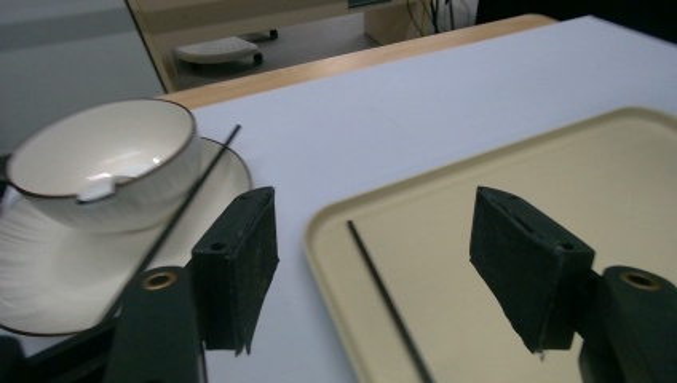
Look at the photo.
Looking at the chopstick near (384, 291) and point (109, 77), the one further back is point (109, 77).
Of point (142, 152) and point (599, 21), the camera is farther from point (599, 21).
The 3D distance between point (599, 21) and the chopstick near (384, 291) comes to 59.3 cm.
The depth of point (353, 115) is 37.6 cm.
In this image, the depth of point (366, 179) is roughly 30.5 cm.
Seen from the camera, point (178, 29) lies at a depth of 120.7 cm.
